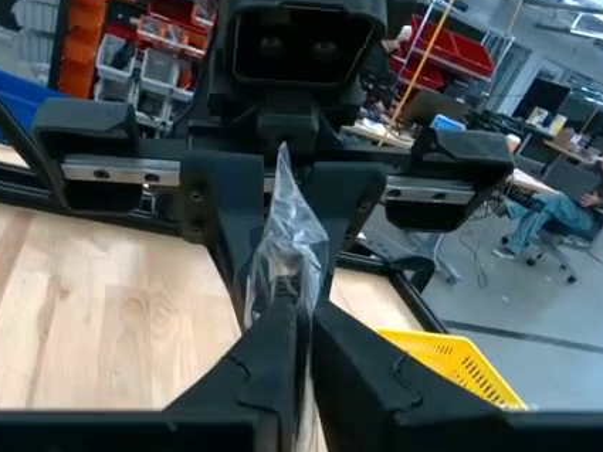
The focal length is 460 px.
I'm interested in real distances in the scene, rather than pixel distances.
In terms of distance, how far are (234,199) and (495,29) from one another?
584.7 cm

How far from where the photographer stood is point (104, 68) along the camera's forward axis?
6.353 ft

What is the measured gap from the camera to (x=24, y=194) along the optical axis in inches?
20.87

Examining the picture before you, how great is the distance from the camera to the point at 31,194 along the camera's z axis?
1.754 feet

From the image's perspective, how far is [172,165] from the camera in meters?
0.18

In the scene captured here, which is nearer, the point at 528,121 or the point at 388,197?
the point at 388,197

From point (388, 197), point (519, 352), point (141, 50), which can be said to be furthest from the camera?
point (519, 352)

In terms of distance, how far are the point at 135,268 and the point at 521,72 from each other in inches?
219.02

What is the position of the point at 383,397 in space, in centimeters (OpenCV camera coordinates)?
(1.1, 2.3, 6.2)

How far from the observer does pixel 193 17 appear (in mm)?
2011

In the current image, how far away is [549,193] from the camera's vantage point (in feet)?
9.78

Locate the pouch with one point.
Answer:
[290, 241]

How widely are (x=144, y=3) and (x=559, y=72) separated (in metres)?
4.63

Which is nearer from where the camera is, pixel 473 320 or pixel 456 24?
pixel 473 320

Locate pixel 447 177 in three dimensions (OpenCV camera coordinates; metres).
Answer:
(0.060, -0.020, 0.199)

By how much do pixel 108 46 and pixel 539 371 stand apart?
2718 millimetres

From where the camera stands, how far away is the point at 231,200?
0.16m

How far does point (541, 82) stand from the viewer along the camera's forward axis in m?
5.13
